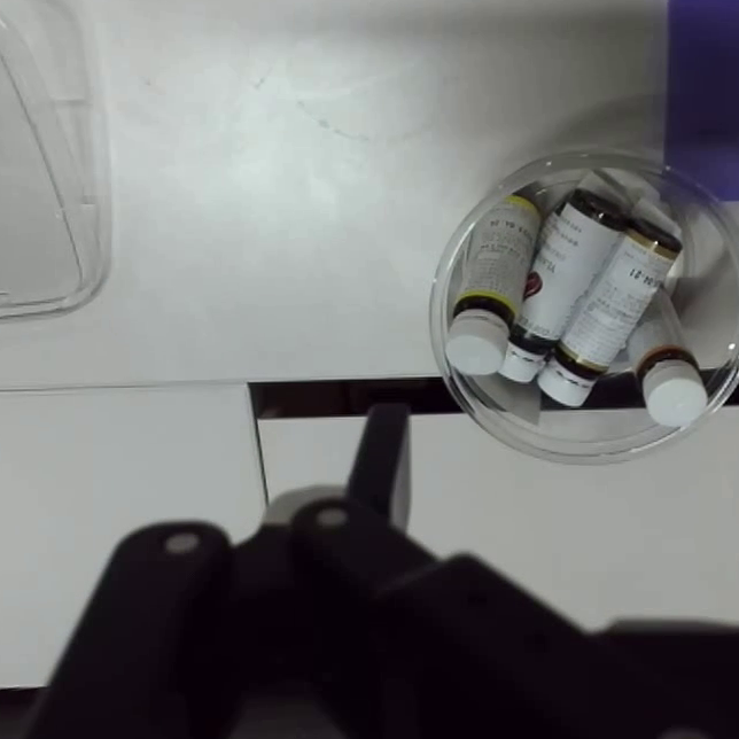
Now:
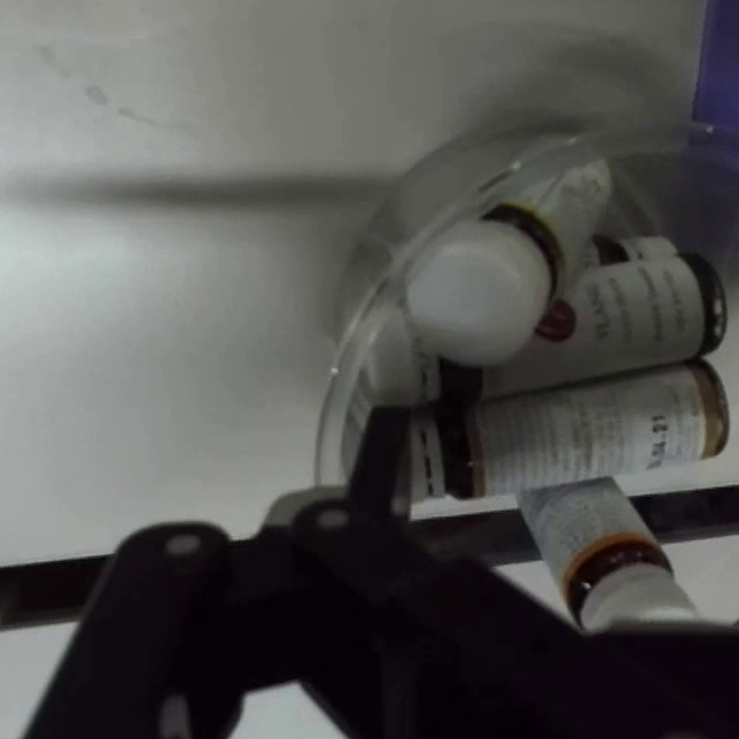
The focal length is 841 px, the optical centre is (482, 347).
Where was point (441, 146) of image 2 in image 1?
[505, 143]
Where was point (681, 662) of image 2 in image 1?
on the gripper
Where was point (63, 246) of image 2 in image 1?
[307, 203]
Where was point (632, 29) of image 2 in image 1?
[618, 69]
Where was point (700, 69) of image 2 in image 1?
[666, 89]
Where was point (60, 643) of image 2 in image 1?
[302, 431]
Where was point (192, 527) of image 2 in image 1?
on the gripper
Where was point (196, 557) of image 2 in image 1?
on the gripper
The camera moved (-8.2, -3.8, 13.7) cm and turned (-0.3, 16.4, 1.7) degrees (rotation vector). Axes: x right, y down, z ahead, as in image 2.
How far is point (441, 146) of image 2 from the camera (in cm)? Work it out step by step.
Match in image 1: (505, 143)
Lens distortion: small
With the camera's turn undone = (505, 143) rotated by (0.3, -16.4, -1.7) degrees = (253, 134)
Shift in x = 253 - 441 = -188 px
Pixels from centre = 253 - 482 = -229 px
Depth = (focal length · move right - pixels from centre · move ahead) / shift = (841 · (-8.2) - (-229) · 13.7) / (-188) = (-6896.2 - (-3137.3)) / (-188) = -3758.9 / (-188) = 20.0 cm
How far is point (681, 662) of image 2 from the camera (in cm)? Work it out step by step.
Match in image 1: it moves with the camera, so can't triangulate
Depth ≈ 9.0 cm
